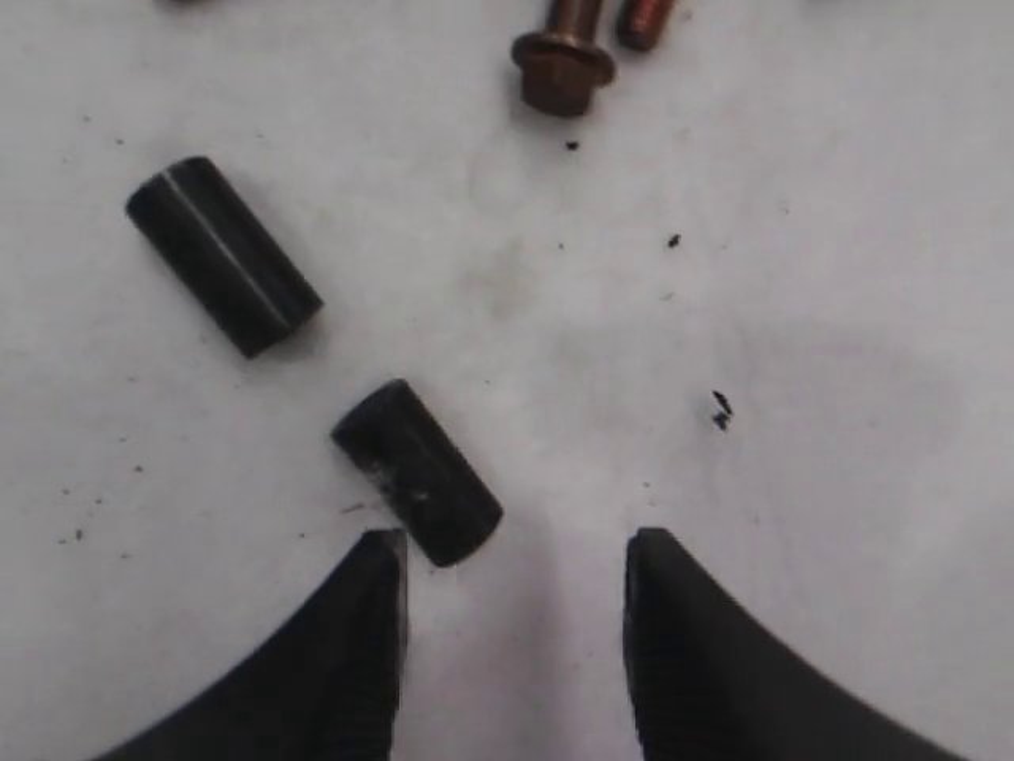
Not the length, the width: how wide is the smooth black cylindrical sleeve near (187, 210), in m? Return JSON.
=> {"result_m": 0.017}
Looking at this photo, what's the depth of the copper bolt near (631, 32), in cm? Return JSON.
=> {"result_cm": 15.3}
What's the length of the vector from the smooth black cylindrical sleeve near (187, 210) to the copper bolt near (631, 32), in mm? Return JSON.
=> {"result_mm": 90}
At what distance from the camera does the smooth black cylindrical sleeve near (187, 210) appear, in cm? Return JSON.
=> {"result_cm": 13.6}
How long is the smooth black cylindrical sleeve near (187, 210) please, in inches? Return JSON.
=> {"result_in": 1.4}
